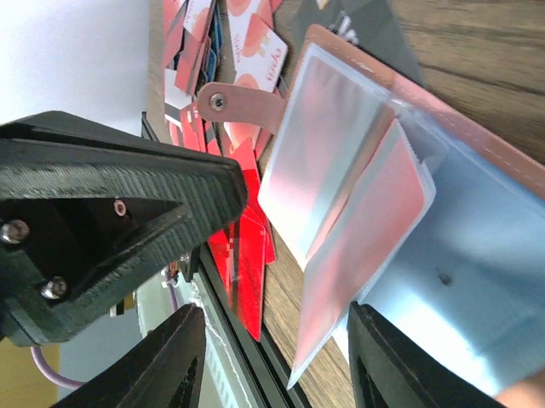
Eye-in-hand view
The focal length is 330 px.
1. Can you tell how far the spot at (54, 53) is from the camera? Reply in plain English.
The camera is 53.6 cm from the spot at (54, 53).
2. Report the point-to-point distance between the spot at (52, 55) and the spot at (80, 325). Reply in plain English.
About 59.2 cm apart.
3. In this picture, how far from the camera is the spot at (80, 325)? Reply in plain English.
Its depth is about 10.6 cm.
